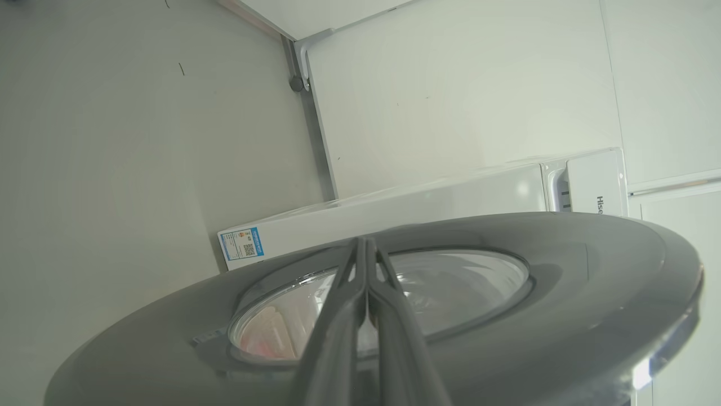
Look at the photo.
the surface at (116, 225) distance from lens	45.4 centimeters
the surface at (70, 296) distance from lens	36.8 centimeters
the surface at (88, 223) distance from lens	41.3 centimeters
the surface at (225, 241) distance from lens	55.8 centimeters
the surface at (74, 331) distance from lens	36.1 centimeters
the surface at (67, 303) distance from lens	36.2 centimeters
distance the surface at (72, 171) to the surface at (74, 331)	24.2 centimeters
